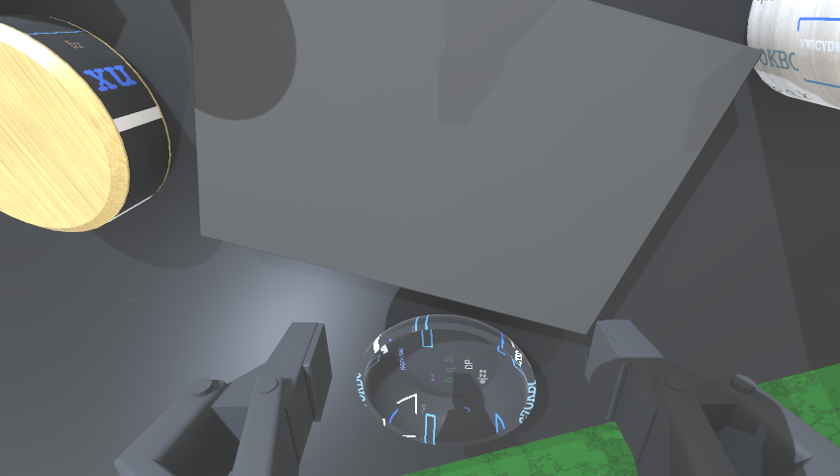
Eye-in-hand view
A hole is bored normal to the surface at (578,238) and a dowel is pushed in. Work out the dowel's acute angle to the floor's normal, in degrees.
0

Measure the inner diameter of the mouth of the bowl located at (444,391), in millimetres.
88

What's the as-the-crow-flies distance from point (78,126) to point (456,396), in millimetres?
226

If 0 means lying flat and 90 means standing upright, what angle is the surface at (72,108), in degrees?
0

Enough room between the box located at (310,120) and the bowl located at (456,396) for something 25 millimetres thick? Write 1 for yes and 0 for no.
0

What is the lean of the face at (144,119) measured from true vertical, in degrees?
0

